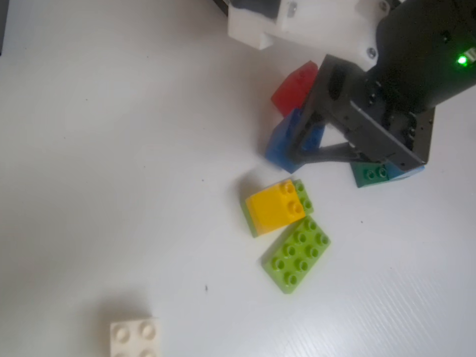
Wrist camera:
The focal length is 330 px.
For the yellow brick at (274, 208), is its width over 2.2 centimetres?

Yes

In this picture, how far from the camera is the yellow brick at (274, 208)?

Approx. 0.268 metres

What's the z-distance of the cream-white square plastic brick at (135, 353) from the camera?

Approx. 0.203 metres

